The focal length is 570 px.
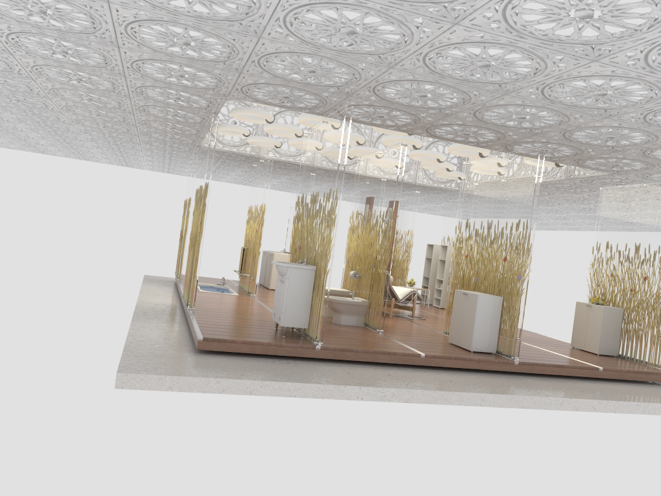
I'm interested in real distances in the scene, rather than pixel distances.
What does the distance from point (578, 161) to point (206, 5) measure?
20.0ft

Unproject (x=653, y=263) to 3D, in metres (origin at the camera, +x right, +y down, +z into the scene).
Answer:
(4.60, 0.22, 8.14)

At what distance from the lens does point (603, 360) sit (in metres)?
7.95

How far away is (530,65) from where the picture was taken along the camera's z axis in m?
4.80

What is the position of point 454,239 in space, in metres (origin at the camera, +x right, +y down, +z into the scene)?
(1.87, -0.12, 8.60)

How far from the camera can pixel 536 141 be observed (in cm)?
748

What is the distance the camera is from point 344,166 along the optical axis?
616 centimetres

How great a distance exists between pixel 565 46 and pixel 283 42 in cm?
231

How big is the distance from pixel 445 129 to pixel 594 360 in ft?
12.3

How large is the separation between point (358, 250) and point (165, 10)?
16.5 ft

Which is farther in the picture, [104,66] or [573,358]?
[573,358]

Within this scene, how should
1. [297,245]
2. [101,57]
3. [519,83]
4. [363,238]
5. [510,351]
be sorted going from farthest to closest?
1. [363,238]
2. [297,245]
3. [510,351]
4. [101,57]
5. [519,83]

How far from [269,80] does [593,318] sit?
234 inches

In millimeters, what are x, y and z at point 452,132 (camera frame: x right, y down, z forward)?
(1618, -1533, 7574)

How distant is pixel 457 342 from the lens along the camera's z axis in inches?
293

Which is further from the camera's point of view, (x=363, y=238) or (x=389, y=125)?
(x=363, y=238)

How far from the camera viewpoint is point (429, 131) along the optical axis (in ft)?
25.3

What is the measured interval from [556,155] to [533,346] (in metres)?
2.82

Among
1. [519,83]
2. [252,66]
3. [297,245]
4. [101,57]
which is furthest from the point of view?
[297,245]

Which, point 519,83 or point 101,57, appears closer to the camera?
point 519,83

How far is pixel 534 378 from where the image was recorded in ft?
22.5

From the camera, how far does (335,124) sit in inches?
253

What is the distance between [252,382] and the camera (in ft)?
16.3
